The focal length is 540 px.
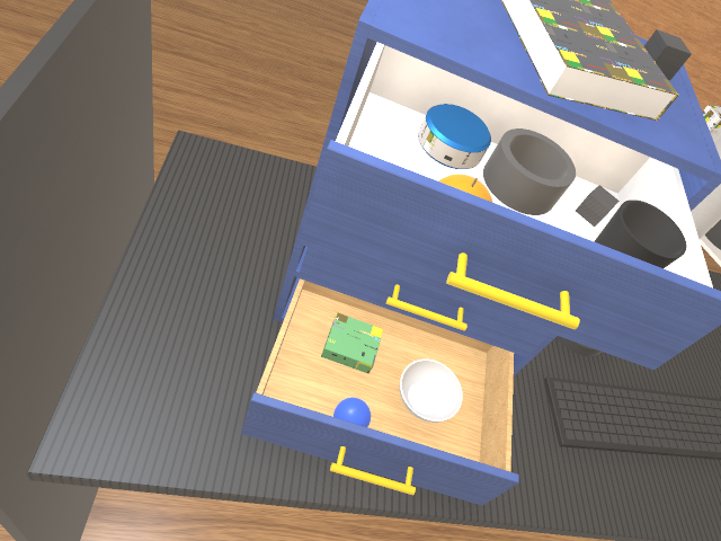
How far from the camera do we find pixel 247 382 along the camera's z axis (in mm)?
850

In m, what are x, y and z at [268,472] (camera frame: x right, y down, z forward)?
(-0.129, 0.288, 0.777)

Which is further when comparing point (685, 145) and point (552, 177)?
point (552, 177)

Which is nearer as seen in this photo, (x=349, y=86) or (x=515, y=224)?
(x=515, y=224)

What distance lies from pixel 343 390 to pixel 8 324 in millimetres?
455

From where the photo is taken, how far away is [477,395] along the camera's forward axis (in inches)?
36.57

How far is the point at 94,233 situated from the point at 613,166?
2.667 ft

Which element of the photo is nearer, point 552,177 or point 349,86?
point 349,86

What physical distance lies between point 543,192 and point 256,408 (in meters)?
0.450

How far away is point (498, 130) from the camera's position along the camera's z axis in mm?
678

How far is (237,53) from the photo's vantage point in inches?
107.44

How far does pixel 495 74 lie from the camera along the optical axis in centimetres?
53.1

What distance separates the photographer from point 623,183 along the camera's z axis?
693 millimetres

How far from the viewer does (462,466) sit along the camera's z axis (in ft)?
2.362

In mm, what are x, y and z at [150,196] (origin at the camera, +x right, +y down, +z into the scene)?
(-382, -135, 1017)

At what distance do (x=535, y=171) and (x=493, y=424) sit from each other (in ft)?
1.355

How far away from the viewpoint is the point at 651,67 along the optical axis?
575mm

